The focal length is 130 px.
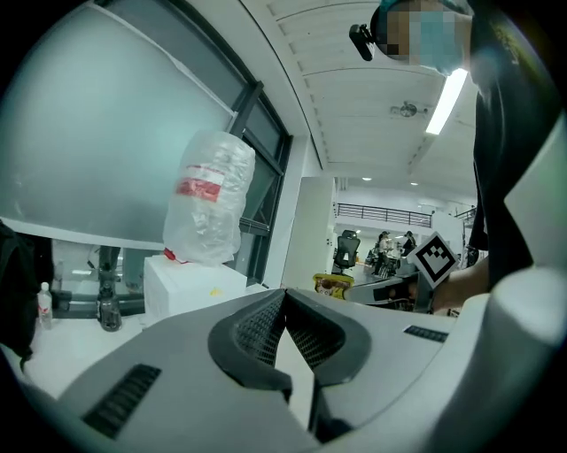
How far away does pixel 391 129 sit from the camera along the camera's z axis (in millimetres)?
1548

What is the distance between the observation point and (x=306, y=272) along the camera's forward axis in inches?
61.58

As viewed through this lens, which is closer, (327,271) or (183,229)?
(183,229)

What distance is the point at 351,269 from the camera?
317.9 centimetres

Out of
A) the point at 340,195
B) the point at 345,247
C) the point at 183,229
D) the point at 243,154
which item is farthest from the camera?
the point at 340,195

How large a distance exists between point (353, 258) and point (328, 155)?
249.9cm

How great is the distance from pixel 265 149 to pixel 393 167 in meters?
2.946

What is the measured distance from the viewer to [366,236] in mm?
4591

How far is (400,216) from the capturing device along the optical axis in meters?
4.257

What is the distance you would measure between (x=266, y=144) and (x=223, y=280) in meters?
1.812

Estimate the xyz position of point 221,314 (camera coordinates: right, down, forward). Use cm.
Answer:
(-3.6, 5.3, 6.5)

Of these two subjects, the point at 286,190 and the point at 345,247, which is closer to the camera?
the point at 286,190

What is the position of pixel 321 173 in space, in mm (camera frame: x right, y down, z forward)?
(889, -1202, 2998)

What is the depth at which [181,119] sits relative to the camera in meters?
0.647

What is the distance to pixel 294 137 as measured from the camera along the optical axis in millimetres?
2003

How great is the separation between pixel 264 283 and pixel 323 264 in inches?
33.51

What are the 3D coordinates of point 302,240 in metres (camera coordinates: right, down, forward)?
(0.238, 0.198, 1.661)

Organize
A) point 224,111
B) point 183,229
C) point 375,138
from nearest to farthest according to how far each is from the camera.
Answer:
1. point 183,229
2. point 224,111
3. point 375,138

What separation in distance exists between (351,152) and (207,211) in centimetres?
301.7

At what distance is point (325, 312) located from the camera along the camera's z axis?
0.223 ft

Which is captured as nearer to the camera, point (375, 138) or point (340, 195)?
point (375, 138)

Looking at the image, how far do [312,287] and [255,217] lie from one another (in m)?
1.179

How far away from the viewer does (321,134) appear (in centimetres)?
216.5
